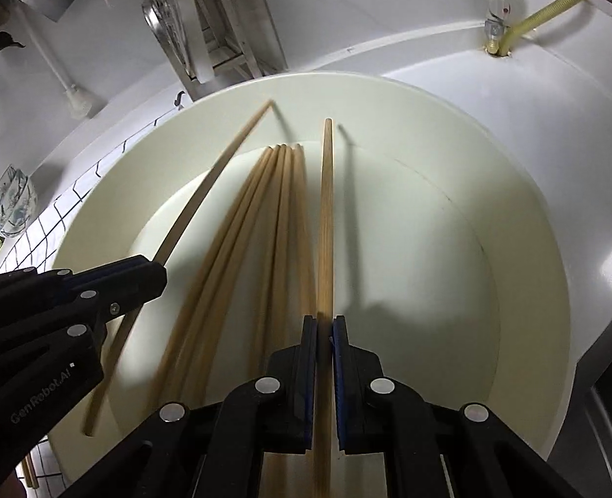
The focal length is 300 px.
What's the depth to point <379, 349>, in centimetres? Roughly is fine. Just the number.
14
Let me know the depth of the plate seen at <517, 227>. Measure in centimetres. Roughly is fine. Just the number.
11
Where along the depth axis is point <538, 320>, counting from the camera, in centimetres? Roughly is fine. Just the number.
9
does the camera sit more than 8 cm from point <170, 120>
yep
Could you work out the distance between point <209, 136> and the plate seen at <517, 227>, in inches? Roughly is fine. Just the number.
8
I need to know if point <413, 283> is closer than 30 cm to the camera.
yep
